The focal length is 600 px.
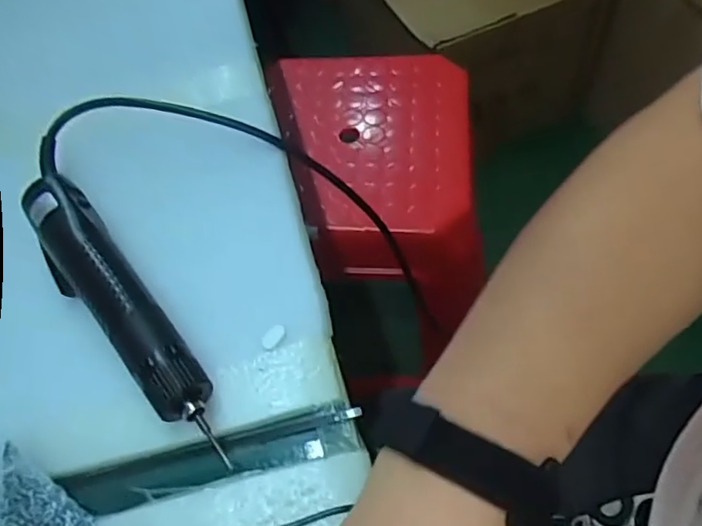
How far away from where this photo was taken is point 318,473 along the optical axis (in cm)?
33.0

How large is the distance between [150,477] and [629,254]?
28.8cm

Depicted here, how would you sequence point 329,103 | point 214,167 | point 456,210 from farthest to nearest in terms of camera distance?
point 329,103
point 456,210
point 214,167

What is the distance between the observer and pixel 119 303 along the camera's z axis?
359mm

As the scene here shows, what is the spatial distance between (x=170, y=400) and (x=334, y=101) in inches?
24.99

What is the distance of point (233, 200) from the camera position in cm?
43.9

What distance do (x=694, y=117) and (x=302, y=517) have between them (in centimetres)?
28.4

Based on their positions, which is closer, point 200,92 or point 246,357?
point 246,357

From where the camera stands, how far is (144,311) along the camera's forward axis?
357 mm

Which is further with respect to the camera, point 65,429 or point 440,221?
point 440,221

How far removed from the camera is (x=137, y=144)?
445 mm

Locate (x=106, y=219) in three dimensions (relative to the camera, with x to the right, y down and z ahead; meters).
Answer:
(-0.174, -0.031, 0.429)

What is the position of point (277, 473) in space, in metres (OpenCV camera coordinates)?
(-0.041, 0.116, 0.332)

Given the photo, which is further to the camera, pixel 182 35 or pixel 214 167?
pixel 182 35

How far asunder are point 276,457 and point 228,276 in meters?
0.13

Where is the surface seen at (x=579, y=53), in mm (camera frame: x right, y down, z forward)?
(447, -409, 1180)

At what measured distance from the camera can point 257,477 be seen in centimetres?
33.2

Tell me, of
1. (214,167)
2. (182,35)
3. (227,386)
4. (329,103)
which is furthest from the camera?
(329,103)

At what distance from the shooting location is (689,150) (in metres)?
0.30

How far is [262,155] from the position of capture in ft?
1.47

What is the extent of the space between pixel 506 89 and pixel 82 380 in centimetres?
100.9

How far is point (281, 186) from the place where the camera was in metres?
0.44

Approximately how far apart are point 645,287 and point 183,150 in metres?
0.32
